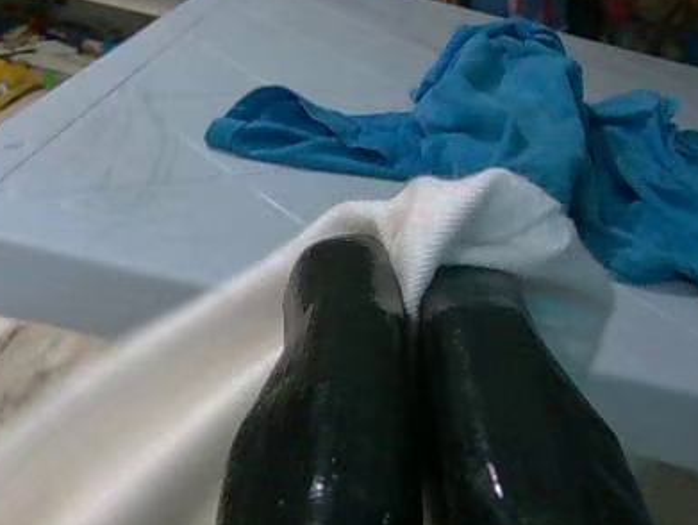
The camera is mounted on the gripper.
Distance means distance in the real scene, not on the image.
dist the spot at pixel (x=470, y=145) to the spot at pixel (x=477, y=63): 6 centimetres
depth at the spot at pixel (x=470, y=145): 41 centimetres
Euclidean distance the spot at pixel (x=113, y=118) to the spot at pixel (x=600, y=277): 38 centimetres
the spot at pixel (x=477, y=63) depth value: 44 centimetres
estimated depth of the spot at pixel (x=225, y=100): 49 centimetres
viewer distance to the spot at pixel (x=113, y=118): 42 centimetres
farther item, the spot at pixel (x=600, y=277) vs the spot at pixel (x=124, y=200): The spot at pixel (x=124, y=200)
